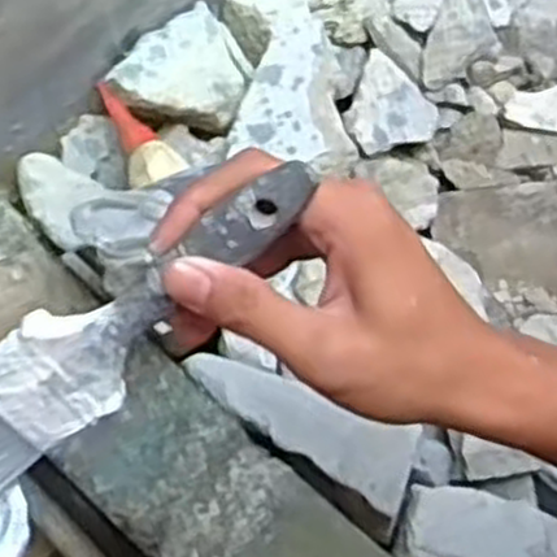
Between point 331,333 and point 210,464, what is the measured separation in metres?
0.38

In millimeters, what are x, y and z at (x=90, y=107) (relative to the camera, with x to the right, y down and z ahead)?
(-156, -145, 835)

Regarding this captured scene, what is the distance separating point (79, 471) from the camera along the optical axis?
71.8 cm

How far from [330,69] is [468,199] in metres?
0.17

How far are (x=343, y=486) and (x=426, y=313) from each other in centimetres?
36.2

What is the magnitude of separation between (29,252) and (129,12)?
205 mm

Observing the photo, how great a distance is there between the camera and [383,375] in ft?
1.24

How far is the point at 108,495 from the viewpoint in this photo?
0.72m

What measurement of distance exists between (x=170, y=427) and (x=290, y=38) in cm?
34.4

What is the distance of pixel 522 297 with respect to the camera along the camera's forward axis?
2.617 feet

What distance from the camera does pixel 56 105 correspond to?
2.667 feet

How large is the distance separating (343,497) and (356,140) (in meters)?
0.29

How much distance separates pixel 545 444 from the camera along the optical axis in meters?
0.41

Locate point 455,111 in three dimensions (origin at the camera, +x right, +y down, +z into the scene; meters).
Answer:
(0.156, -0.148, 0.849)

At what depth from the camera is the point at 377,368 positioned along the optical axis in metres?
0.38

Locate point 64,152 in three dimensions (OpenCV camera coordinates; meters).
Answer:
(-0.174, -0.105, 0.826)

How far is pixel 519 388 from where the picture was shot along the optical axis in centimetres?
39.8

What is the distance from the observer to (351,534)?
0.71 m
